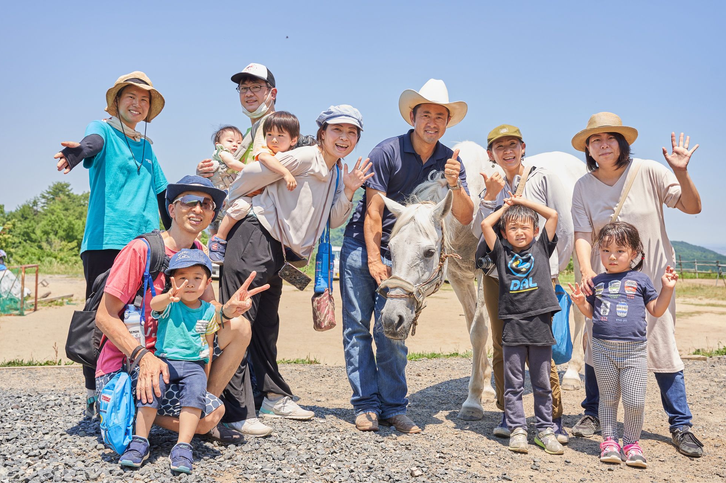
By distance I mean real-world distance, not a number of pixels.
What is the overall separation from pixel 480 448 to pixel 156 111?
3.84 metres

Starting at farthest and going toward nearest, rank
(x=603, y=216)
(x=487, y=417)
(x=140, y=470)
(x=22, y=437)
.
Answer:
(x=487, y=417) → (x=603, y=216) → (x=22, y=437) → (x=140, y=470)

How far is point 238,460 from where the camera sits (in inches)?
129

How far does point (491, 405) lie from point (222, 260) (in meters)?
3.15

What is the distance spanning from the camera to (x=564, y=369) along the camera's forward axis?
7.15m

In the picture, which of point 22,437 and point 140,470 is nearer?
point 140,470

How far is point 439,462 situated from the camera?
135 inches

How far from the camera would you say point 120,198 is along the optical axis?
392 centimetres

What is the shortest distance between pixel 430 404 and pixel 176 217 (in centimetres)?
330

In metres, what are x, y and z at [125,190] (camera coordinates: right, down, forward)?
(-1.86, -0.40, 3.96)

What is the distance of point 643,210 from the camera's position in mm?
3945

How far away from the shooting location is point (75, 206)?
63.3 metres

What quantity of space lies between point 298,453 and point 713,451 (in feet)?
10.4

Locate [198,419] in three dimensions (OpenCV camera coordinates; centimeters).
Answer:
(-101, 110, 312)

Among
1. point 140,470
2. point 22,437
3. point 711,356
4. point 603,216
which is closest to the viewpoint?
point 140,470

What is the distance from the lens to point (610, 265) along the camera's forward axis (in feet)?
12.3

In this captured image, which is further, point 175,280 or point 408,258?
point 408,258

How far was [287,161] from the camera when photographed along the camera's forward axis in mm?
3870

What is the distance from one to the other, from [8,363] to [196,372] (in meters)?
5.43

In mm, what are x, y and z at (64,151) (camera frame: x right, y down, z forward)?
(-2108, -639, 3565)

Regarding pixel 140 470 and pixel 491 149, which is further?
pixel 491 149

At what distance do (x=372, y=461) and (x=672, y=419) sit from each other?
2.42 m

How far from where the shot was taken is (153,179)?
13.8 ft
